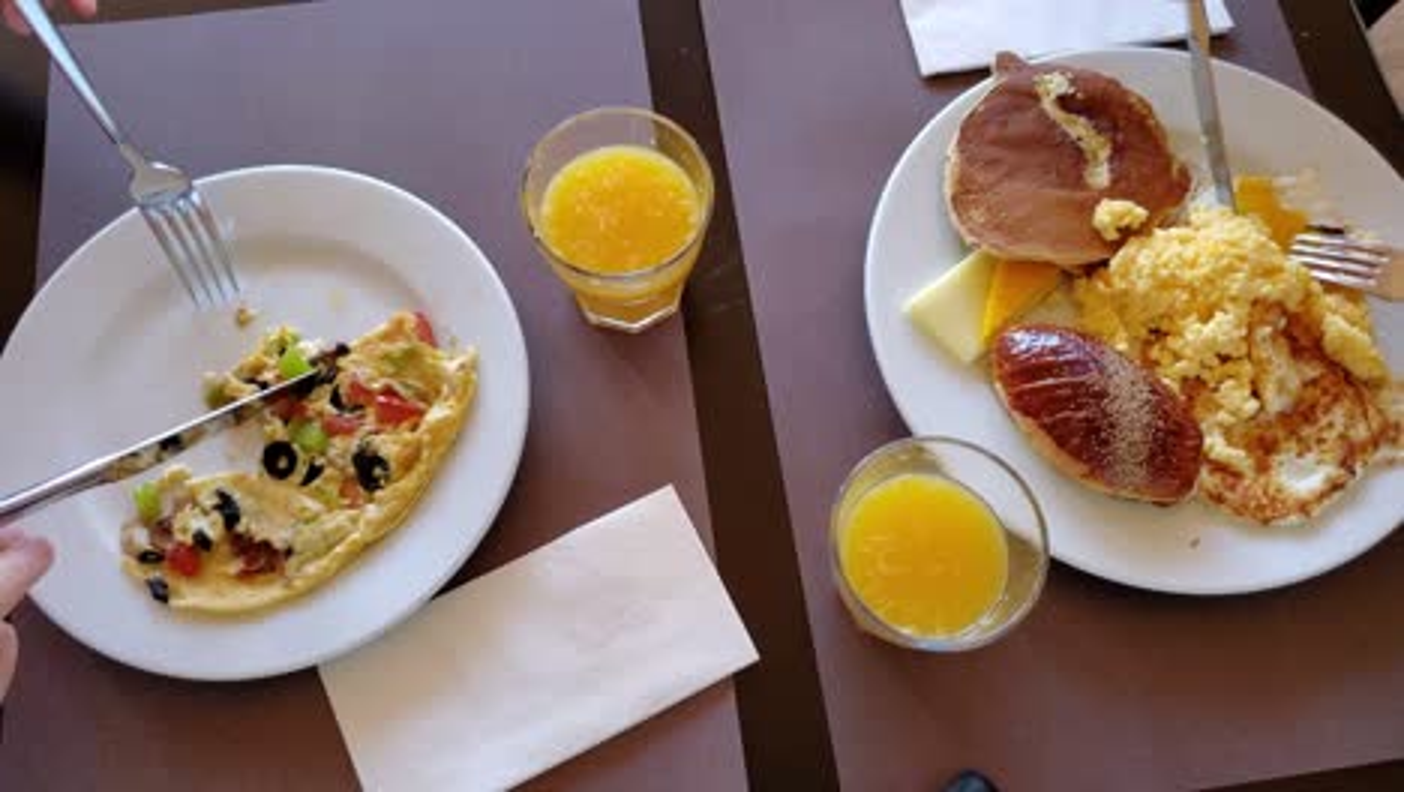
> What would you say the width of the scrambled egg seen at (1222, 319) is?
Approx. 14.8 cm
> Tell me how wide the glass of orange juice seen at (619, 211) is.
Approx. 8.7 cm
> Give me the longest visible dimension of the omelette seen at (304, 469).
Approx. 18.1 cm
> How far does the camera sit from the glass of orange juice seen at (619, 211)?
Approx. 77.5 cm
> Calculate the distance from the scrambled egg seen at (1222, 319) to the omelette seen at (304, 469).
Approx. 42.1 cm
